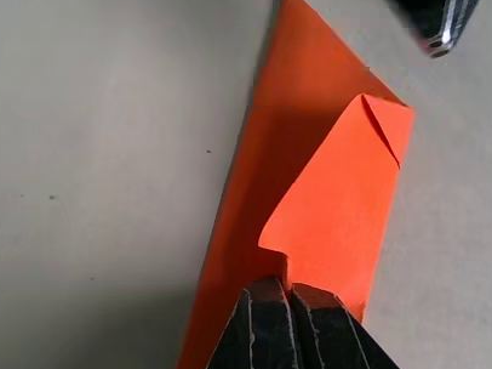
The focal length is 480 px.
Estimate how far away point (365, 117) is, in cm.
12.6
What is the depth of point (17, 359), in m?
0.078
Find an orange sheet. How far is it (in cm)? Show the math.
Position in the image: (305, 204)
Opposite edges: (227, 184), (383, 229)
Size in the image = √((383 - 227)² + (229 - 184)²) = 162 px
Physical size ≈ 4.3 cm
Depth = focal length · physical size / size in the image = 480 · 4.3 / 162 = 12.7 cm
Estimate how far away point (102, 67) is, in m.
0.113
